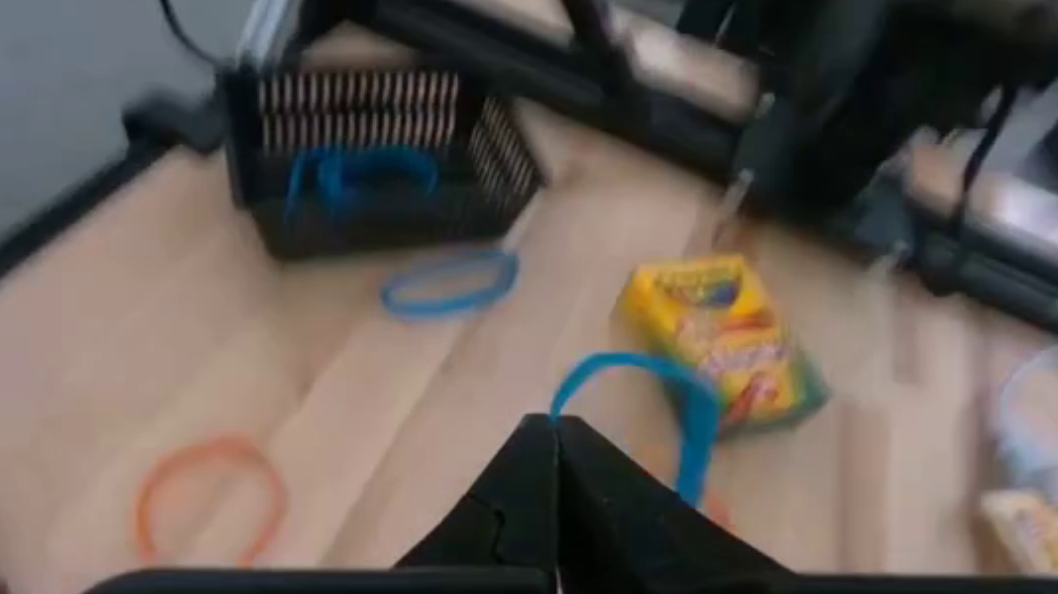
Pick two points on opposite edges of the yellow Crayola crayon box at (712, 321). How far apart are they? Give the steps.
Actual size ≈ 10.3 cm
Edges: (665, 264), (793, 421)
Size in pixels = √((793 − 665)² + (421 − 264)²) = 203 px
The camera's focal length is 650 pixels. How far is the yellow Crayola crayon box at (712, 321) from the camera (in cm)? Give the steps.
Depth = focal length × actual size ÷ size in pixels = 650 × 10.3 ÷ 203 = 33.0 cm
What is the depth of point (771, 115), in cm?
45.8
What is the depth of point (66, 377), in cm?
27.4
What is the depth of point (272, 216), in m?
0.294
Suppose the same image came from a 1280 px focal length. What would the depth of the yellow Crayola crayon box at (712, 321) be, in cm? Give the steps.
Depth = focal length × actual size ÷ size in pixels = 1280 × 10.3 ÷ 203 = 64.9 cm
